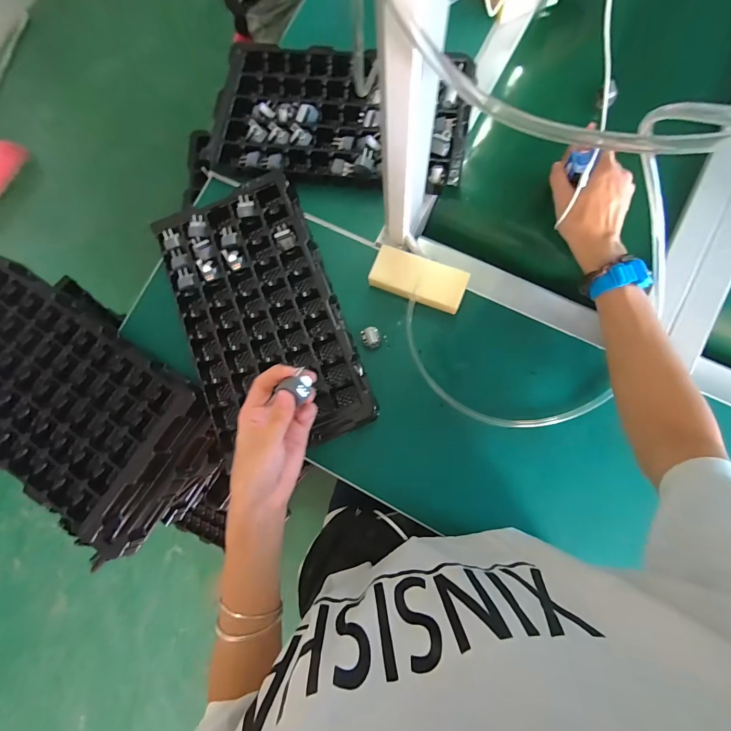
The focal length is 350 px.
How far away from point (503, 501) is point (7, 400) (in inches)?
25.07

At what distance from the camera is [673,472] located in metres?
0.30

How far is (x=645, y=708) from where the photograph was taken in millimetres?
174

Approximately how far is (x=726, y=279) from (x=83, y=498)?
0.83 m

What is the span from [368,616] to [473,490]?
20.7cm

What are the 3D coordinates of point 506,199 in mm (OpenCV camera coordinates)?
(210, -246, 525)

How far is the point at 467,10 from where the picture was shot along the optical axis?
19.92 inches

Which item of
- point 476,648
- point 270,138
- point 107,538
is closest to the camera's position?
point 476,648

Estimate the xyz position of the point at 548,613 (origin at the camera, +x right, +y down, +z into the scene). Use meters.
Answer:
(0.127, 0.172, 0.241)

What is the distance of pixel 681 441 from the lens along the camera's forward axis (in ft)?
1.08

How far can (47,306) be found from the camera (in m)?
0.48

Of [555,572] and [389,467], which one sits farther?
[389,467]

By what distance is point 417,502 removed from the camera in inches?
17.08

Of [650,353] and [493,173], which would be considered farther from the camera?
[493,173]

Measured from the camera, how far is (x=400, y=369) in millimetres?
460

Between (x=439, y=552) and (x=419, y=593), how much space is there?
2.51 inches

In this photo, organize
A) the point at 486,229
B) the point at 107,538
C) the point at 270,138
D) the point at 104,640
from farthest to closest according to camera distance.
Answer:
the point at 104,640, the point at 486,229, the point at 270,138, the point at 107,538

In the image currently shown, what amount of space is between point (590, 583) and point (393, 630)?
0.516 ft

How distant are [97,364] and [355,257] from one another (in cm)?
37.0

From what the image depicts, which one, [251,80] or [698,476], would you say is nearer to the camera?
[698,476]

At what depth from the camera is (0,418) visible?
43.9cm

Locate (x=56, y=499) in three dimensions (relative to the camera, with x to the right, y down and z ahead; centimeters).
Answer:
(-37.6, 16.4, 42.0)

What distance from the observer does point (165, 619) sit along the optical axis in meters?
1.19
